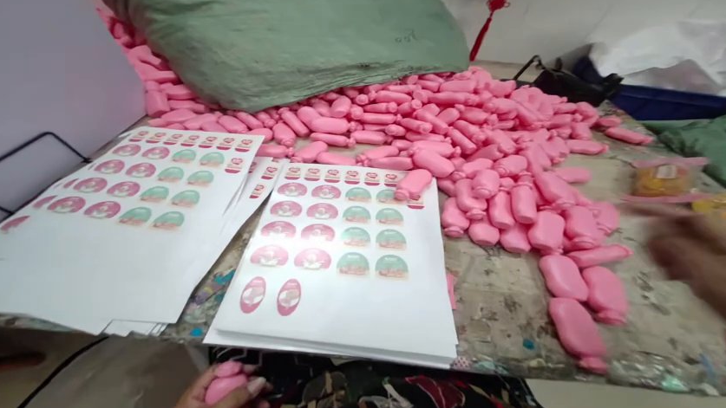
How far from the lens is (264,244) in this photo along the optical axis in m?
0.35

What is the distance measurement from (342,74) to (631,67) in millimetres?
798

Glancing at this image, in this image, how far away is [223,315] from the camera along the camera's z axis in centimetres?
29.5

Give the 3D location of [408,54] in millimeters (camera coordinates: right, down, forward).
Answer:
(102, -452, 595)

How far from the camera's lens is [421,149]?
1.521 feet

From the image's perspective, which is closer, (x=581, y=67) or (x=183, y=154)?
(x=183, y=154)

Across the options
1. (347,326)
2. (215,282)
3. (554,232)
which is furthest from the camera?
(554,232)

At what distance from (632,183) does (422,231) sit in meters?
0.47

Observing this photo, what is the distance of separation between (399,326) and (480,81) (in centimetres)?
60.5

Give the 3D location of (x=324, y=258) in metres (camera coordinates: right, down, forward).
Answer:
(-0.049, 0.092, 0.351)

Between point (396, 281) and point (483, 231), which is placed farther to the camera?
point (483, 231)

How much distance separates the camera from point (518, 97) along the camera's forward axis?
64.6 centimetres

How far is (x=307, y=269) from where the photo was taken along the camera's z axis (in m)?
0.34

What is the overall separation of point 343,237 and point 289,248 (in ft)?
0.24

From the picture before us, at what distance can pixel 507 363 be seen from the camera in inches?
12.48

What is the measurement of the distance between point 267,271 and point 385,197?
8.58 inches

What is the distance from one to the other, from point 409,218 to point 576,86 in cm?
72.9

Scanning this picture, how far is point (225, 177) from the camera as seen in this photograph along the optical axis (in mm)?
418

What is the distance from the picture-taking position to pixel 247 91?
50.0 cm

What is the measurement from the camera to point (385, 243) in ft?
1.23

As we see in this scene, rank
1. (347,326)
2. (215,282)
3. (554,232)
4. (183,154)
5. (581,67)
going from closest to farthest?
(347,326) → (215,282) → (554,232) → (183,154) → (581,67)

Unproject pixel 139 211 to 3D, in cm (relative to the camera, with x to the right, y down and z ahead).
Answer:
(-31.8, 1.4, 37.4)

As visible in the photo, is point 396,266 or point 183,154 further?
point 183,154
